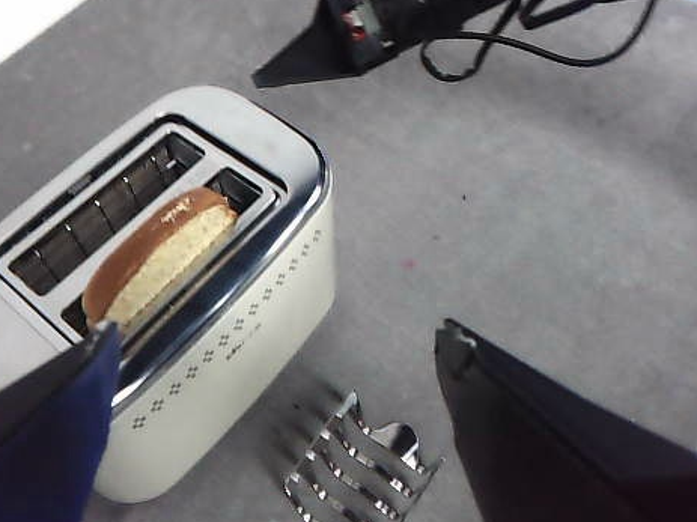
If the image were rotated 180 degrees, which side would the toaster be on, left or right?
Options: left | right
right
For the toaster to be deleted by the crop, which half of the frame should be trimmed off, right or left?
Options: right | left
left
